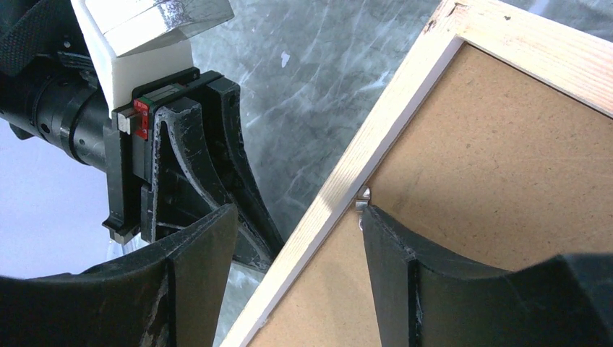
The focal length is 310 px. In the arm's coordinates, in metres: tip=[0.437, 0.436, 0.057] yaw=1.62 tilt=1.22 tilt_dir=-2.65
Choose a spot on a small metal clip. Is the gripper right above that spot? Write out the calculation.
Small metal clip: pixel (363, 199)
Spot straight below the gripper: (331, 212)
Offset right in the picture ≈ 0.015 m
Offset up in the picture ≈ 0.006 m
Picture right, in the arm's axes = (cos(yaw), sin(yaw)) = (cos(1.62), sin(1.62)) = (-0.049, 0.999)
Picture up, in the arm's axes = (-sin(yaw), cos(yaw)) = (-0.999, -0.049)
Move = offset right * picture right + offset up * picture up = 0.015 * (-0.049, 0.999) + 0.006 * (-0.999, -0.049) = (-0.007, 0.015) m
Goal = tip + move = (0.437, 0.436) + (-0.007, 0.015) = (0.430, 0.451) m
Length of the move = sqrt((-0.007)^2 + 0.015^2) = 0.017 m
Lined up (within 0.02 m)? 0.017 < 0.02, so yes
